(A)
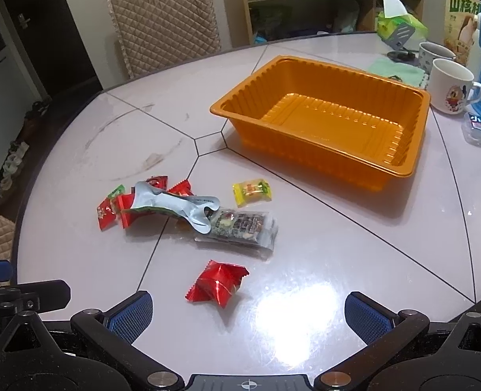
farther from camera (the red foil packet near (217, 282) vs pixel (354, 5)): pixel (354, 5)
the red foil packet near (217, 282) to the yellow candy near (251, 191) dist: 138 mm
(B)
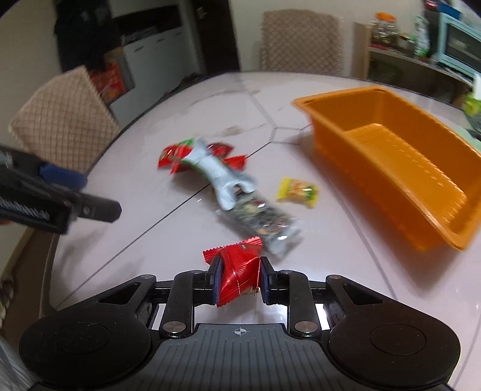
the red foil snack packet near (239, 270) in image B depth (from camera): 121 mm
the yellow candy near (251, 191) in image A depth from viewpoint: 359 mm
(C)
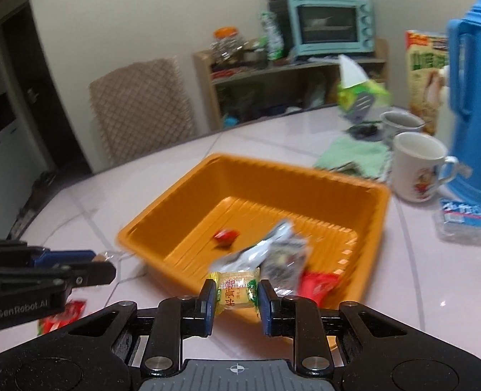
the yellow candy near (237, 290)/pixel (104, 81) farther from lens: pixel (104, 81)
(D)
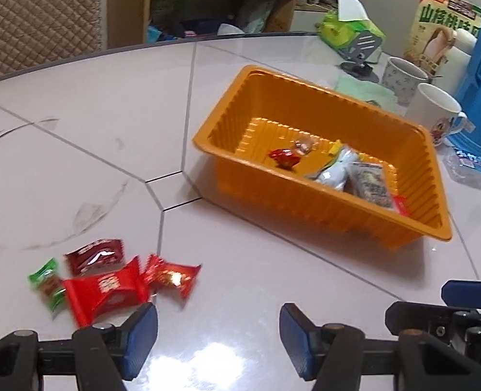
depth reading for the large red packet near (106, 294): 249 mm
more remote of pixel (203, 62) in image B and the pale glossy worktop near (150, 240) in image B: pixel (203, 62) in image B
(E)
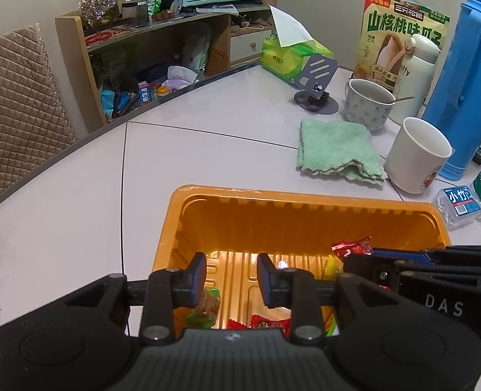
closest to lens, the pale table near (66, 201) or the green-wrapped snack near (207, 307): the green-wrapped snack
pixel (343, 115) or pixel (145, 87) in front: pixel (343, 115)
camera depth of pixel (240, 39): 973 mm
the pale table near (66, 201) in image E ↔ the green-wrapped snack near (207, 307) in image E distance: 236 mm
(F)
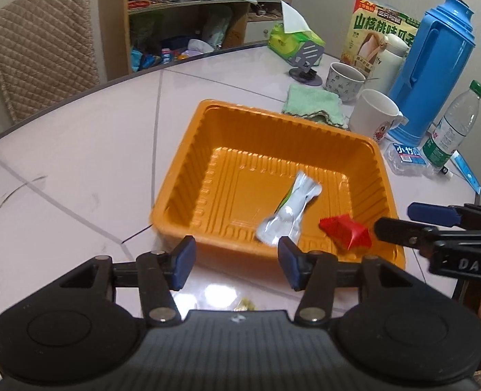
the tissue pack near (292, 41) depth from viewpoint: 560 mm
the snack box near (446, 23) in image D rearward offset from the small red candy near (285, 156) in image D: 211 mm
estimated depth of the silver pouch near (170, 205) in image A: 326 mm
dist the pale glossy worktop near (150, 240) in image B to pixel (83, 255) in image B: 107 mm
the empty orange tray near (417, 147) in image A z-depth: 297 mm
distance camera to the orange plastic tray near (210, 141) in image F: 361 mm
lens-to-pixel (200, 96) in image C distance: 1372 mm
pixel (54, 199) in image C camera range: 575 mm
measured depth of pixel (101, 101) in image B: 777 mm
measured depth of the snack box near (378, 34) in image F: 486 mm
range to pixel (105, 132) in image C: 1100 mm
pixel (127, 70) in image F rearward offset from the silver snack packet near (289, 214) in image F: 539 mm
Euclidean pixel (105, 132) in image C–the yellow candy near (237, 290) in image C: 1196 mm
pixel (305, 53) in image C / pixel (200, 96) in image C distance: 603 mm
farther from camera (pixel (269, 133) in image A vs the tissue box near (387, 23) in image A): the tissue box near (387, 23) in image A
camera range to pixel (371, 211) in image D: 313 mm
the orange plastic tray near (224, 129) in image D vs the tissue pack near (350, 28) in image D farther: the tissue pack
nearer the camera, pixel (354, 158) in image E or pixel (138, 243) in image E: pixel (138, 243) in image E
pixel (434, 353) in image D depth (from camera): 77 mm
